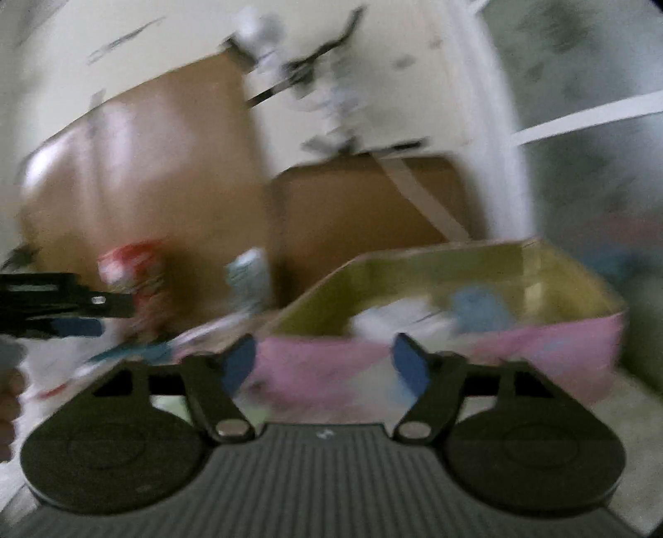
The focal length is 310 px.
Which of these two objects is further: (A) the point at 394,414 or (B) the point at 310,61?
(B) the point at 310,61

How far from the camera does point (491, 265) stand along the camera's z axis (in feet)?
1.410

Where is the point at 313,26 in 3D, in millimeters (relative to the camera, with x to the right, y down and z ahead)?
(-28, -484, 478)

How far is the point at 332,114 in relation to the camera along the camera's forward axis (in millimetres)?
457

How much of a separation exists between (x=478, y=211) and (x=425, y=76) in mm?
283

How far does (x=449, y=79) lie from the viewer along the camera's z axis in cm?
49.2

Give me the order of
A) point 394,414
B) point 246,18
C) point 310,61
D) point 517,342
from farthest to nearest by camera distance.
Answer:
1. point 310,61
2. point 246,18
3. point 394,414
4. point 517,342

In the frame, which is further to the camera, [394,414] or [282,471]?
[394,414]

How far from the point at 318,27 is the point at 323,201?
1.217 ft

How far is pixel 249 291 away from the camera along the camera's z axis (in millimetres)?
504

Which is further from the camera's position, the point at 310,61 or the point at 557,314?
the point at 310,61

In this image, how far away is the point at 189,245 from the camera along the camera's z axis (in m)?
0.560

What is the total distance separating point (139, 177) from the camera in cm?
53.4

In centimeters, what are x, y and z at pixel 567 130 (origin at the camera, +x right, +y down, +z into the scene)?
(33.3, -19.1, 29.8)

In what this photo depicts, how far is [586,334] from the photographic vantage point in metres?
0.145

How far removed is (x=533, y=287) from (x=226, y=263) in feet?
1.725

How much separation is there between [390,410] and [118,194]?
2.153ft

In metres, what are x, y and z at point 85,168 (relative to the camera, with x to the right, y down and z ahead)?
(-0.566, -0.233, 0.529)

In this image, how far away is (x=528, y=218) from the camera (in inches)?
18.15

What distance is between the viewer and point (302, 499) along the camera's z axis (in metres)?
0.038

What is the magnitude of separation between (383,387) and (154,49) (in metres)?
0.775

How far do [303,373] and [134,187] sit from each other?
54.8cm

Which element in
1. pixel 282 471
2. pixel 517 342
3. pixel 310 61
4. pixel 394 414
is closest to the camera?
pixel 282 471
